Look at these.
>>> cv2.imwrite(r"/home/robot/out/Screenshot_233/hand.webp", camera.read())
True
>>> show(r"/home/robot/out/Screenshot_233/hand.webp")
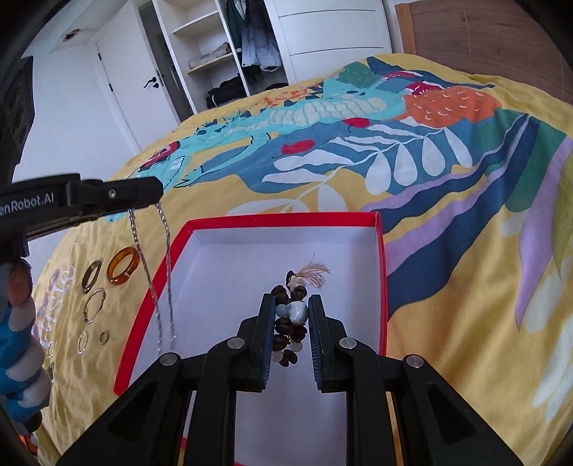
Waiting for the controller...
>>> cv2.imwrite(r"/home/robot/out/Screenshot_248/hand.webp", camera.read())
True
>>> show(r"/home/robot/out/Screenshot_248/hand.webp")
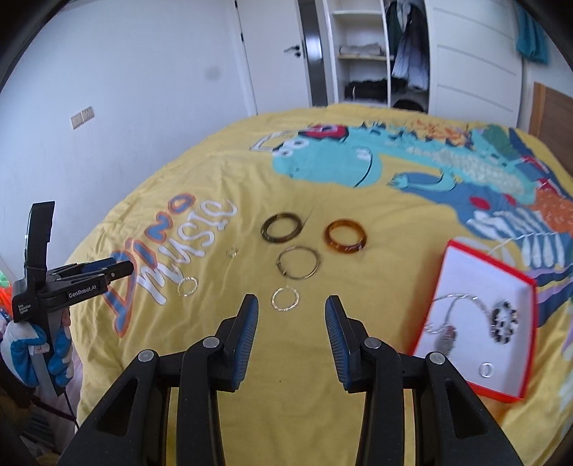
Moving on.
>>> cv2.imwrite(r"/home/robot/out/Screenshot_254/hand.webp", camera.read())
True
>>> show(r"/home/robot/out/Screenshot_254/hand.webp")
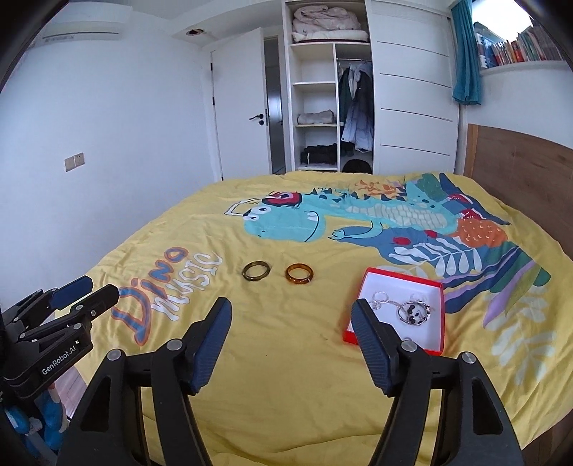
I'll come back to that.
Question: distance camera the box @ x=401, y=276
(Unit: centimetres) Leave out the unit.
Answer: 49.7

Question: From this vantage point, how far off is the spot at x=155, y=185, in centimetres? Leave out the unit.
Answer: 171.8

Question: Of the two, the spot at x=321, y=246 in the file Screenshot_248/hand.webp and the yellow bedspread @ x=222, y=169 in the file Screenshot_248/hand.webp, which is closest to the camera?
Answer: spot at x=321, y=246 in the file Screenshot_248/hand.webp

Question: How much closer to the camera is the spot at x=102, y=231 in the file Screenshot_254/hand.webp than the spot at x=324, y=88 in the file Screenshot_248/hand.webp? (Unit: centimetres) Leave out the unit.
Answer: 37.2

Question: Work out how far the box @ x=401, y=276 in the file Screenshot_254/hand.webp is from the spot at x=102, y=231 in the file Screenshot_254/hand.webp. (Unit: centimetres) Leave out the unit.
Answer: 186.3

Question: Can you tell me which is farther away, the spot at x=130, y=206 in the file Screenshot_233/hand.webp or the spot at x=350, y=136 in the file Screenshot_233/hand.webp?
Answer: spot at x=350, y=136 in the file Screenshot_233/hand.webp

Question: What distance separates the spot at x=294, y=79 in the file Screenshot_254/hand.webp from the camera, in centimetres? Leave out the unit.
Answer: 147.3

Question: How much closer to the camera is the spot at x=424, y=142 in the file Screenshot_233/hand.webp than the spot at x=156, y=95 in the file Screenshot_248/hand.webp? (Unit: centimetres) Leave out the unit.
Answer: 89.4

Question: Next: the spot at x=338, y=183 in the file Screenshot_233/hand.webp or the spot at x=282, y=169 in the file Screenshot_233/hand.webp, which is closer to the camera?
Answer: spot at x=338, y=183 in the file Screenshot_233/hand.webp

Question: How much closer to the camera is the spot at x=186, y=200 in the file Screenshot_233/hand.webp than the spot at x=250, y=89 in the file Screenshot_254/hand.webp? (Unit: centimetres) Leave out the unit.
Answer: 140.0

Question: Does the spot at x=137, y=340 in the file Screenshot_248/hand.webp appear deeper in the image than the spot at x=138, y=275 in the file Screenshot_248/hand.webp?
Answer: no

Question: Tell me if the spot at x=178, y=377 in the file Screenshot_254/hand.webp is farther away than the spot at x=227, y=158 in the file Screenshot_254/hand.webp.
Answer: no

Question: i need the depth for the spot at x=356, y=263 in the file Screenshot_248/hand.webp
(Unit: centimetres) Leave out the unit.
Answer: 33.9

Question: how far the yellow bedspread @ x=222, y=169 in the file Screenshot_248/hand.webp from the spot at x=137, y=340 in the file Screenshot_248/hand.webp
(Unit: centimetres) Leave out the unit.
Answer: 53.4

